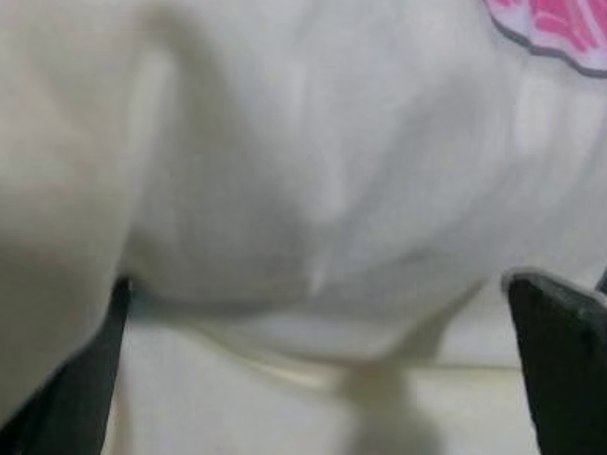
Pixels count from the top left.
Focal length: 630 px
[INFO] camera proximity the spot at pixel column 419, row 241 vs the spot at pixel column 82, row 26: the spot at pixel column 82, row 26
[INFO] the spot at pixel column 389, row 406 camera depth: 13.3 centimeters
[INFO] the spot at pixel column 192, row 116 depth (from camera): 6.6 centimeters
